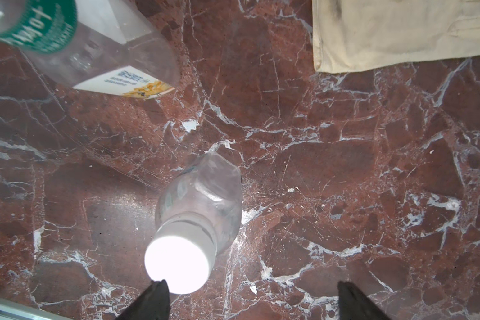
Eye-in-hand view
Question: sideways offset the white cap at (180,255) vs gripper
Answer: left: 41 mm

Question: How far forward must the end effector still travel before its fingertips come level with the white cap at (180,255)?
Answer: around 24 mm

